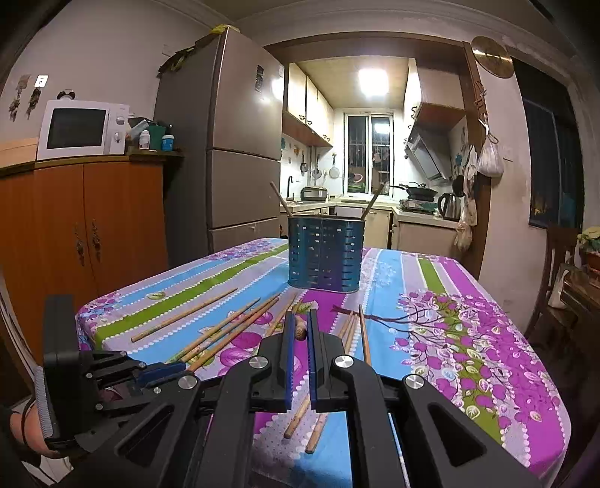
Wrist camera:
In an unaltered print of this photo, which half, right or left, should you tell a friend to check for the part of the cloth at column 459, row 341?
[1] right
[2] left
[1]

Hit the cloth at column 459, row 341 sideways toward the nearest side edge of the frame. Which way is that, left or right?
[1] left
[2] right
[2]

